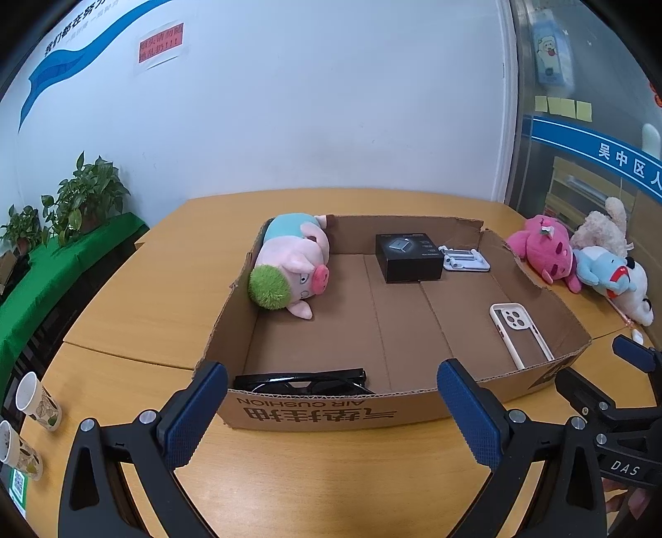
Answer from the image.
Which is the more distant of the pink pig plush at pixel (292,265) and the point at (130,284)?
The point at (130,284)

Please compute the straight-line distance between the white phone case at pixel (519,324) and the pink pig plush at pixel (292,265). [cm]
Around 35.9 centimeters

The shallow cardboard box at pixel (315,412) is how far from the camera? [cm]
Around 18.6 centimeters

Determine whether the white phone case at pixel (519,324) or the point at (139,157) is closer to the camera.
The white phone case at pixel (519,324)

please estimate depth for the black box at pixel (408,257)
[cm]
Around 39.5 centimeters

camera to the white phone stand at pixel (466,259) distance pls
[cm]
Around 45.0 centimeters

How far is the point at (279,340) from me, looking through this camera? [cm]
Around 31.7 centimeters

